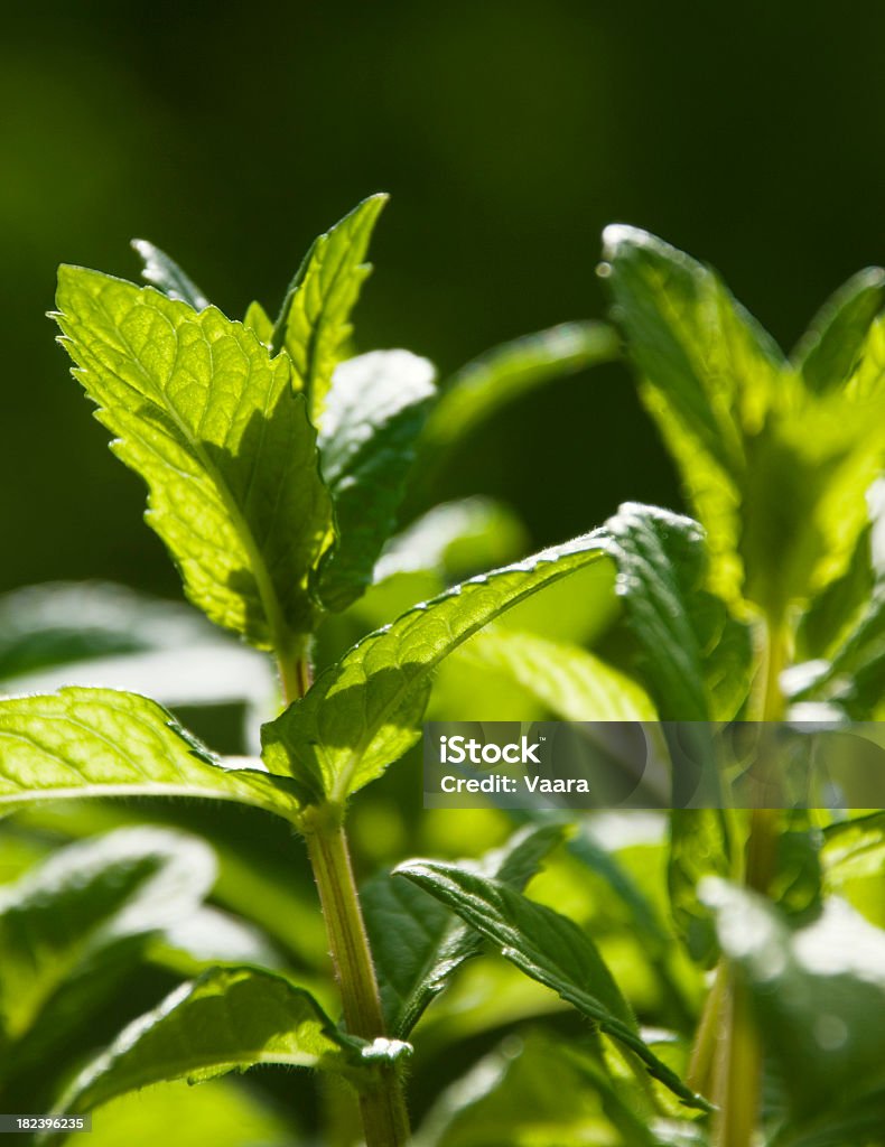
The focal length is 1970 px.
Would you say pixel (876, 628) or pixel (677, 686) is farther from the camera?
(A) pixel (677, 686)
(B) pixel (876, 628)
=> (B) pixel (876, 628)
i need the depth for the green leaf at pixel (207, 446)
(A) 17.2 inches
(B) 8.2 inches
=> (B) 8.2 inches
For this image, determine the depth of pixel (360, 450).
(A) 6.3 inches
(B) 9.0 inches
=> (B) 9.0 inches
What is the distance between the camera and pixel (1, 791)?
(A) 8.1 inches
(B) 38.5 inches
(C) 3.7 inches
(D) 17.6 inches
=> (A) 8.1 inches
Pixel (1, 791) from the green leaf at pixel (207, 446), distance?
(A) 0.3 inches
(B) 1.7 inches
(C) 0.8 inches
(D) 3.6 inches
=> (B) 1.7 inches
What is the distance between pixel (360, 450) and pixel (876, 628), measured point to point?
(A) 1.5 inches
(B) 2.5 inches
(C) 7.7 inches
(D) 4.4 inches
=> (B) 2.5 inches
